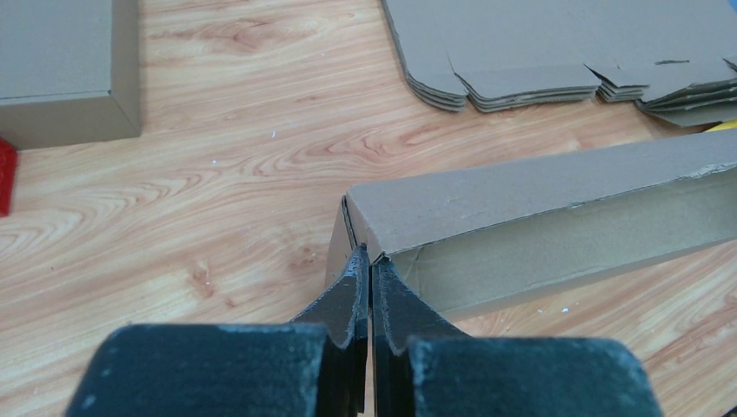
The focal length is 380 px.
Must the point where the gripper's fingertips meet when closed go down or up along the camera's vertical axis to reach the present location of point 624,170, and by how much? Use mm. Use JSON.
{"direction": "up", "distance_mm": 37}

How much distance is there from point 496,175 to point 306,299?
21.1 cm

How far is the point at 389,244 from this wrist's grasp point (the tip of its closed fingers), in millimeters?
20

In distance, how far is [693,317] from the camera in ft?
1.225

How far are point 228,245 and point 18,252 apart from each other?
0.536 ft

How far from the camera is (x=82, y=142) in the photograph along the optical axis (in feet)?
1.145

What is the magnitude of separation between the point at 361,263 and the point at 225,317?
232 millimetres

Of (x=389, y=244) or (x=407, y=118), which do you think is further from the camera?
(x=407, y=118)

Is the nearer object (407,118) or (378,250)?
(378,250)

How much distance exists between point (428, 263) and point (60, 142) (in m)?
0.370

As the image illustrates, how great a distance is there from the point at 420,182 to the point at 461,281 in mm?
46

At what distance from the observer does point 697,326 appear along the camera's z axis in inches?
14.56

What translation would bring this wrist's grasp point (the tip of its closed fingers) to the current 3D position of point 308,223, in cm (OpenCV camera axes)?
(-6.1, -0.7, 20.3)

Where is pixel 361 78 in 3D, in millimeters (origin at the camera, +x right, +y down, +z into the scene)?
(-15, -154, 433)

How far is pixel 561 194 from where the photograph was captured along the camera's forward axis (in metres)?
0.162

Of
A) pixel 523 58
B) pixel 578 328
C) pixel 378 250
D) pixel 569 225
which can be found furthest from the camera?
pixel 523 58

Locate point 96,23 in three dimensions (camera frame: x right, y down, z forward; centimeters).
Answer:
(-24.8, -16.9, 33.1)

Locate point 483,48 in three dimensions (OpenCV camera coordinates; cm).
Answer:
(13.5, -20.5, 46.7)

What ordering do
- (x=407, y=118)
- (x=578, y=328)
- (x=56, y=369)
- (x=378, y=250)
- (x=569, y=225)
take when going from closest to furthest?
(x=378, y=250) < (x=569, y=225) < (x=56, y=369) < (x=578, y=328) < (x=407, y=118)

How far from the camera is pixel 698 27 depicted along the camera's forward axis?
55.0cm

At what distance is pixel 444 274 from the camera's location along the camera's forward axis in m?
0.157

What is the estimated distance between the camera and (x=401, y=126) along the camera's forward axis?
0.414m

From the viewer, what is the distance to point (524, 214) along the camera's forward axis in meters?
0.149

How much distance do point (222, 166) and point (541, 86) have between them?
36.2cm

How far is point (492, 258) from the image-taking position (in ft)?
0.535

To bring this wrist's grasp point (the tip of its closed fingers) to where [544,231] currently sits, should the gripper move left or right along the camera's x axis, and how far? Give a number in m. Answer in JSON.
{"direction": "right", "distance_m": 0.079}
